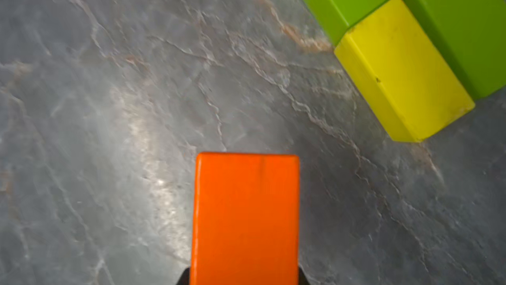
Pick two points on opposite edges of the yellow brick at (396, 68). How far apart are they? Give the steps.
Real size ≈ 5.9 cm
Edges: (362, 20), (439, 129)
Size in pixels = √((439 - 362)² + (129 - 20)²) = 133 px
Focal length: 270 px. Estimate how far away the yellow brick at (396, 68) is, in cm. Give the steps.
Distance from the camera = focal length × real size / size in pixels = 270 × 5.9 / 133 = 12.0 cm
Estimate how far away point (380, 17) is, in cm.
12.5
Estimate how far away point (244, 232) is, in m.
0.068
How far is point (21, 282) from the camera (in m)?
0.182
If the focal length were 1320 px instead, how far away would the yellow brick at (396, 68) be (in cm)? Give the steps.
Distance from the camera = focal length × real size / size in pixels = 1320 × 5.9 / 133 = 58.6 cm
